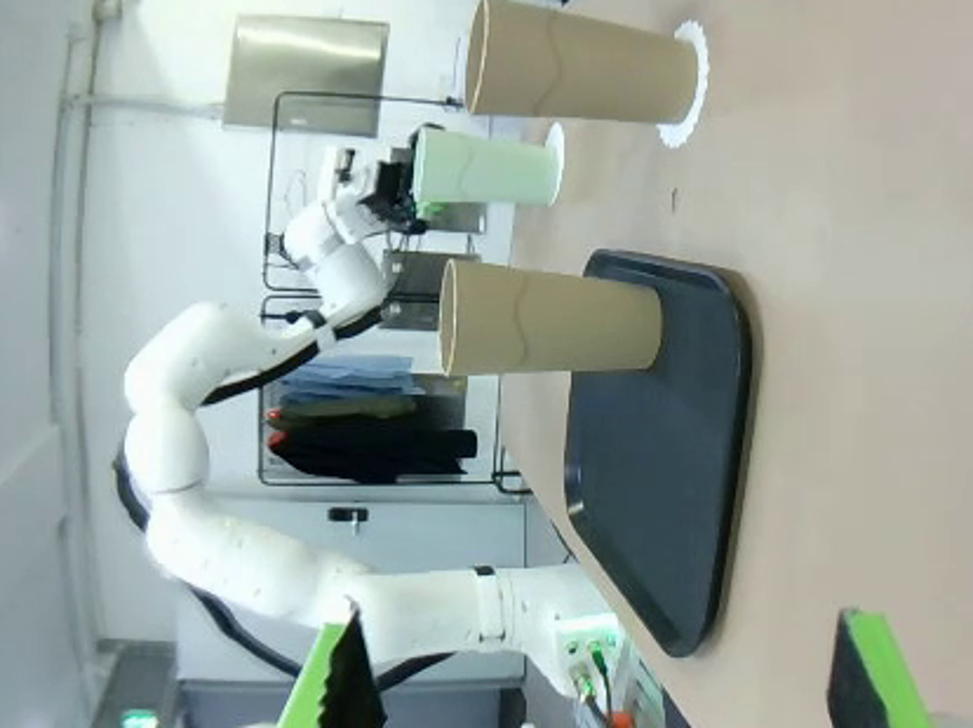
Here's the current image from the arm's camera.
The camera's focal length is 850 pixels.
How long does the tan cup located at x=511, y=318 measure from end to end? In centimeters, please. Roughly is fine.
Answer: About 16 cm
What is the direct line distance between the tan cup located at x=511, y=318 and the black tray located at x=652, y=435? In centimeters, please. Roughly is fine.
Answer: About 14 cm
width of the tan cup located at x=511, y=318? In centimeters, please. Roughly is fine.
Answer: About 7 cm
